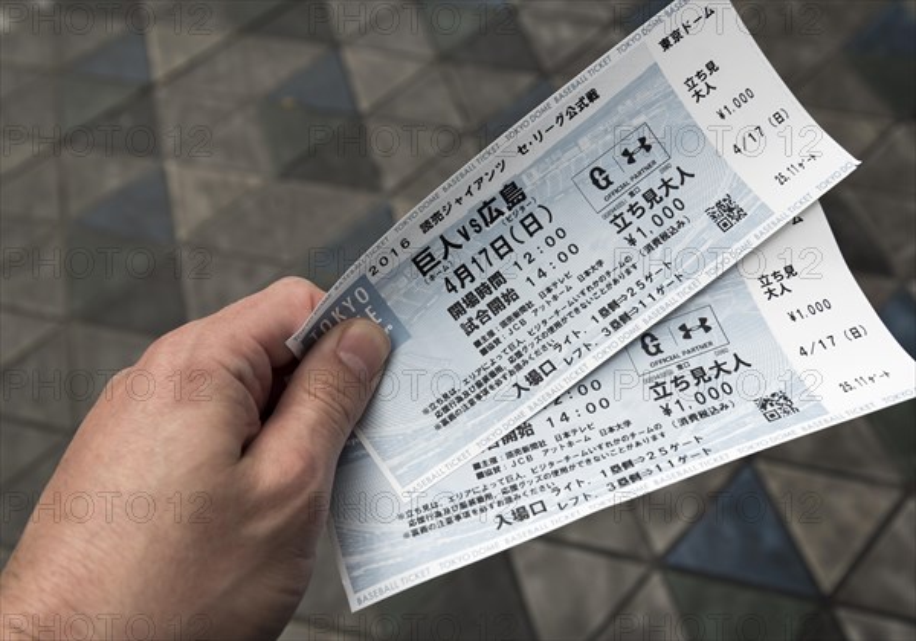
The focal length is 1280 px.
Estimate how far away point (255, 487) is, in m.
0.35
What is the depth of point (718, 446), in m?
0.37
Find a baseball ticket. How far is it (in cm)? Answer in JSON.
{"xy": [643, 415], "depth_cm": 37.6}
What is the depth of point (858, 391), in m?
0.37
